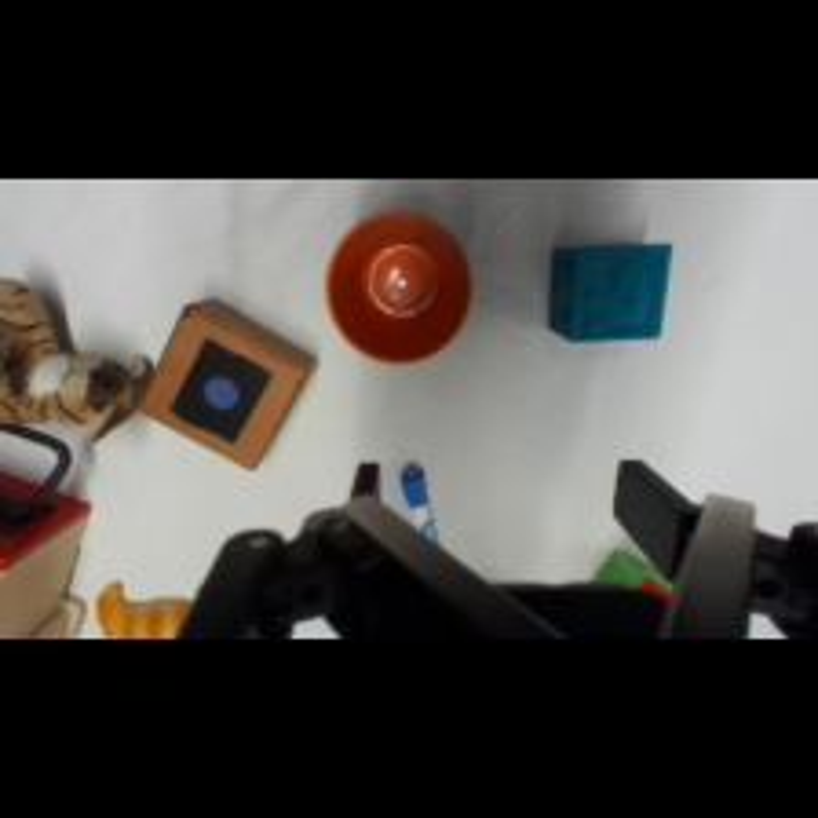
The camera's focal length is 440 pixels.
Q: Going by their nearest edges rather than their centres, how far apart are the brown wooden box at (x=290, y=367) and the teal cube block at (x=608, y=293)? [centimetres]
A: 16.3 centimeters
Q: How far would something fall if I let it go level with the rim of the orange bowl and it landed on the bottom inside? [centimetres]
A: 7.6 centimeters
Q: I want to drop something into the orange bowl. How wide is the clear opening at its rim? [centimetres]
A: 7.4 centimeters
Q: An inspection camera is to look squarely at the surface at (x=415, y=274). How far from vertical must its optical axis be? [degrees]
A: 1°
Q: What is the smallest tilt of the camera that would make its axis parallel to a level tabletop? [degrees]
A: 73°
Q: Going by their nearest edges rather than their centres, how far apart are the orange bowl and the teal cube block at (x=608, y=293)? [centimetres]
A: 6.5 centimeters
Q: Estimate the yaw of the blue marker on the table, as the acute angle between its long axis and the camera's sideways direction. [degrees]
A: 77°
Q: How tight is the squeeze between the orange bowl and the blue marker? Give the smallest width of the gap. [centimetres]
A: 10.4 centimeters
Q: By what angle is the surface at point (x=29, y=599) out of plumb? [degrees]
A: 1°
